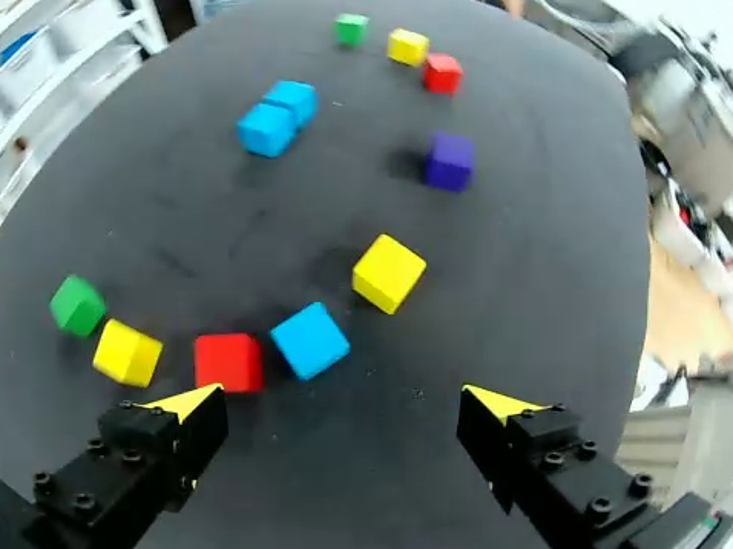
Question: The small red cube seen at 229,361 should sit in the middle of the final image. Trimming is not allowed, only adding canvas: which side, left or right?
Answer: Left.

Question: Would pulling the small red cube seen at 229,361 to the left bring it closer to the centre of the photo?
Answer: No.

